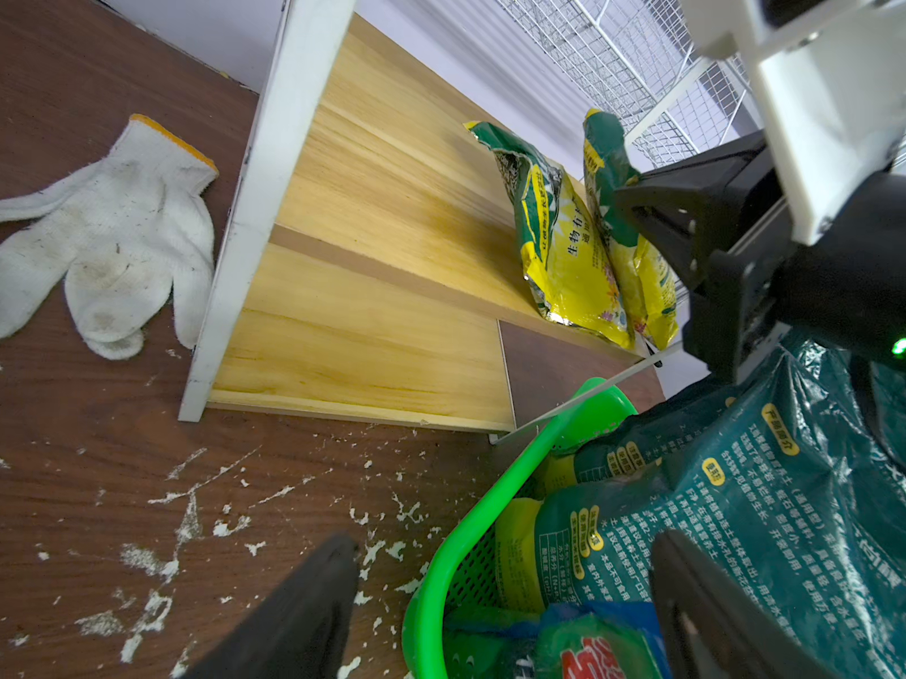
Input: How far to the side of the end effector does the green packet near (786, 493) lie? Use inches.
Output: My estimate is 6.5 in right.
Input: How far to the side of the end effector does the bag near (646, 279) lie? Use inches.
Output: My estimate is 3.9 in right.
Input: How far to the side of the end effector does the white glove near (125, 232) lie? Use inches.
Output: My estimate is 10.7 in left.
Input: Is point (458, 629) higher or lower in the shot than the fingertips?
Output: In the shot, point (458, 629) appears lower than the fingertips.
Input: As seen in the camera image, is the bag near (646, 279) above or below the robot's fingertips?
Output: In the camera image, the bag near (646, 279) is above the robot's fingertips.
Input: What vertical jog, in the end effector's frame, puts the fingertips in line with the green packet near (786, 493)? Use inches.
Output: The gripper should go 3.4 in down.
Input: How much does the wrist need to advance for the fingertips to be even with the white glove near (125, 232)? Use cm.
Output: 21.7 cm or so.
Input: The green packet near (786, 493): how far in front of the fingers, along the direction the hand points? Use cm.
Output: I'd say 9.5 cm.
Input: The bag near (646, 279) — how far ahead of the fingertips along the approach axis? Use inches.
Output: Roughly 7.1 in ahead of the tips.
